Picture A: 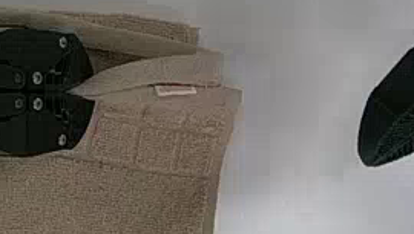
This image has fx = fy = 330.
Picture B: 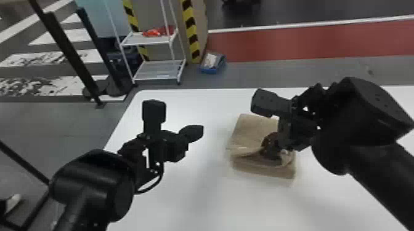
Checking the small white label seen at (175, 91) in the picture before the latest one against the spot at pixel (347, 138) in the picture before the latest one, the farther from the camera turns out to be the spot at pixel (347, 138) in the picture before the latest one.
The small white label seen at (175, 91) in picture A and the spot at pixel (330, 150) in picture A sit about 18.4 cm from each other.
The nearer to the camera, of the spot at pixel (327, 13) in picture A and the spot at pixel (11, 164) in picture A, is the spot at pixel (11, 164) in picture A.
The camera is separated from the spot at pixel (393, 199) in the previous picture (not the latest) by 38.2 cm.
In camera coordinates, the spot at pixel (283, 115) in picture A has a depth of 30.4 cm.
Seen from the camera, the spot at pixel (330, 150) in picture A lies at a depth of 33.4 cm.
